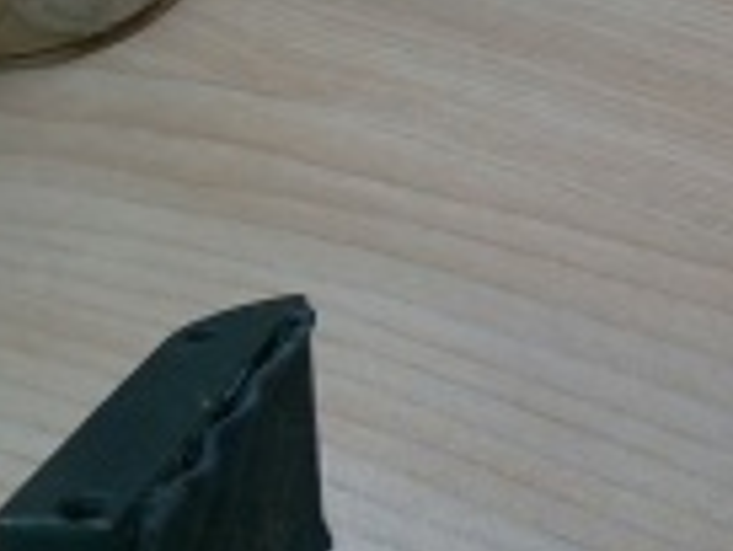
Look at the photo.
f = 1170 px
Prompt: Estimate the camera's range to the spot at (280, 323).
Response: about 9.7 centimetres

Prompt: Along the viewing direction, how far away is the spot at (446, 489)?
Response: about 16.5 centimetres

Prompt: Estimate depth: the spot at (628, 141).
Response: about 20.2 centimetres

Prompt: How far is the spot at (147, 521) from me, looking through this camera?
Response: about 7.0 centimetres

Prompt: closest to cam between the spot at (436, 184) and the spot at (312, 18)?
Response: the spot at (436, 184)

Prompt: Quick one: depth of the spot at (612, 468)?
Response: about 16.3 centimetres

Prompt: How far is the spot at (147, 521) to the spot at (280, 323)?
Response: about 2.9 centimetres

